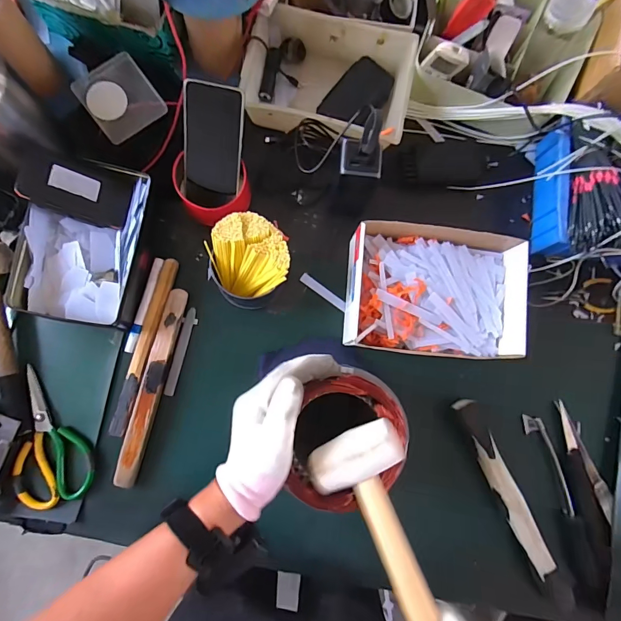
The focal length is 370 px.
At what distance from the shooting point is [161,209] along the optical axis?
0.571 metres

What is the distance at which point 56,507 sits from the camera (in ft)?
1.616

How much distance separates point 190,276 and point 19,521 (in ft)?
1.343

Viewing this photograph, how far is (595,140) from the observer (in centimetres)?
54.4

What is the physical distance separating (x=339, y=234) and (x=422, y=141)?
8.18 inches

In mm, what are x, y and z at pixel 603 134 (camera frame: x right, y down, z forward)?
(414, -247, 545)

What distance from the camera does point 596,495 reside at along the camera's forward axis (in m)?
0.563

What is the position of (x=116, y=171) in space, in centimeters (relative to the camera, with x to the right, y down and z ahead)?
(-27.4, -19.4, 53.4)

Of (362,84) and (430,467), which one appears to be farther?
(362,84)

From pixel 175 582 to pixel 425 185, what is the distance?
61.9cm

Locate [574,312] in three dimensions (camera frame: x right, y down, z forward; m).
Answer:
(0.437, 0.004, 0.623)

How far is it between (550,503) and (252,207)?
2.168ft

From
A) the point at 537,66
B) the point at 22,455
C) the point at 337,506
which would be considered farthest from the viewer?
the point at 537,66

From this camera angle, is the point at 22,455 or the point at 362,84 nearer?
the point at 22,455

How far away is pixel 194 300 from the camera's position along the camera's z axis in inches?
21.99

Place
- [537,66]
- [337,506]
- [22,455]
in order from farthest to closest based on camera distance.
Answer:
[537,66], [22,455], [337,506]

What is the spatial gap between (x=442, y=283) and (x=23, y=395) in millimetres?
608

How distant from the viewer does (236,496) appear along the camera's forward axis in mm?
318

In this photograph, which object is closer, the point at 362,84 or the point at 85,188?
the point at 85,188

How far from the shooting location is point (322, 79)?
2.059 feet

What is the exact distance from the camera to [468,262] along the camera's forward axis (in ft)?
1.821

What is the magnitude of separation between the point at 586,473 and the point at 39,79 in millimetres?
999

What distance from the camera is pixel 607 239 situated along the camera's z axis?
1.727ft
